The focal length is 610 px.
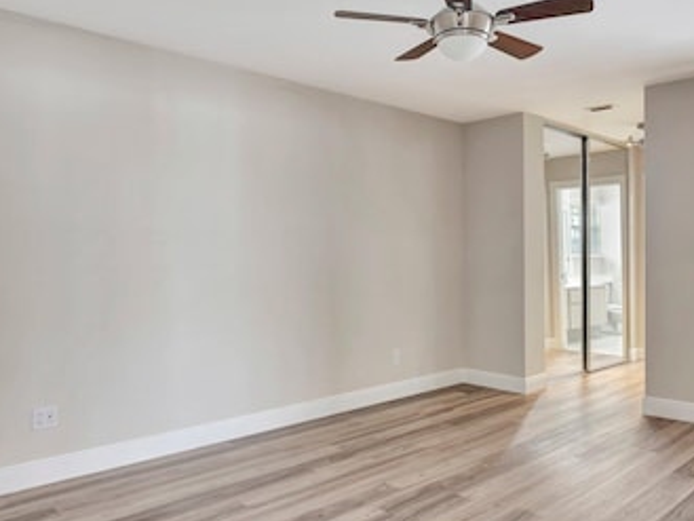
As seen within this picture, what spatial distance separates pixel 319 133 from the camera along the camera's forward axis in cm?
462

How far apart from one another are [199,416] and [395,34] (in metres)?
2.63

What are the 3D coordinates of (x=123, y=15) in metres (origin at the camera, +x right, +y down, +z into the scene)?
(-1.14, -1.28, 3.34)

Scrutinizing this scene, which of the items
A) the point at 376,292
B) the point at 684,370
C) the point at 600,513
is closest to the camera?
the point at 600,513

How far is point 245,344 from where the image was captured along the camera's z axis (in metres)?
4.22

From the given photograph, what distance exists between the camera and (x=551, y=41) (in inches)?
135

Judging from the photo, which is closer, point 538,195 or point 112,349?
point 112,349

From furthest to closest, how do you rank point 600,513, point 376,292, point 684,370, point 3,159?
point 376,292 → point 684,370 → point 3,159 → point 600,513

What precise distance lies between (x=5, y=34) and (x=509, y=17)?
2.55 meters

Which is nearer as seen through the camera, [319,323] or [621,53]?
[621,53]

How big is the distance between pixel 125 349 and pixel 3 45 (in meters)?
1.72

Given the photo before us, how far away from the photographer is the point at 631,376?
5.60m

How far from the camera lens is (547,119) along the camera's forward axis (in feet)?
17.8

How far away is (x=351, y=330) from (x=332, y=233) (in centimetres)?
78

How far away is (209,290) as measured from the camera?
4.05m

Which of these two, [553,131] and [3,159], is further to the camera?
[553,131]

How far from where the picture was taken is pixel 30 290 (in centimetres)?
340

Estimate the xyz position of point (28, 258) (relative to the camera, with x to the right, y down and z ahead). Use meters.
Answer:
(-1.63, -0.01, 3.39)

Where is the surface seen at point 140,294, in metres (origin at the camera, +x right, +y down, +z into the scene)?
(-1.19, 0.20, 3.77)

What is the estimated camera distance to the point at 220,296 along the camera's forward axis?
4.10 m

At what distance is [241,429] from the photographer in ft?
13.7

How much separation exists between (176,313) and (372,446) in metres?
1.48

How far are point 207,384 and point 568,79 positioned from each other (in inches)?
127
